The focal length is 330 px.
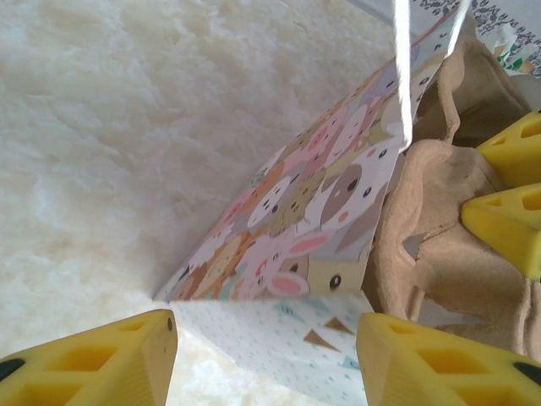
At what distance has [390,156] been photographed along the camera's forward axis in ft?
0.402

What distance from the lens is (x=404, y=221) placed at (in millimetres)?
119

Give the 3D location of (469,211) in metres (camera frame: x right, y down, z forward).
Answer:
(0.093, 0.002, 0.149)

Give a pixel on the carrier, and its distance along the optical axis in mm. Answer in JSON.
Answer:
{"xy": [426, 237], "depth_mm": 170}

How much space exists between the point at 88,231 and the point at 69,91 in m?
0.147

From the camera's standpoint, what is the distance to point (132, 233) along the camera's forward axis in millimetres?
330

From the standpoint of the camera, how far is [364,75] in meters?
0.561

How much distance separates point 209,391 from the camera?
1.061 ft

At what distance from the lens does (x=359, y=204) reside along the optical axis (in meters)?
0.116

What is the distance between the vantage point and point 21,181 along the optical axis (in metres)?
0.298

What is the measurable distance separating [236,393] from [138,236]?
187 mm

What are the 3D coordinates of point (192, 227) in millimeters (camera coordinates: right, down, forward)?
(-78, 24, 359)

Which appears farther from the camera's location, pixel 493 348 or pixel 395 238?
pixel 395 238

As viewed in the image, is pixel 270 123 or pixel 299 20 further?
pixel 299 20

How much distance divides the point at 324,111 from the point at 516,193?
0.383 metres

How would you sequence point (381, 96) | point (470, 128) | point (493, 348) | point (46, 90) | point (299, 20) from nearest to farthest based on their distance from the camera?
point (493, 348) < point (381, 96) < point (470, 128) < point (46, 90) < point (299, 20)

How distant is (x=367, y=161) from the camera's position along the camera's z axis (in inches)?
5.29

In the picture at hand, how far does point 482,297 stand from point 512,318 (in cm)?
1.5
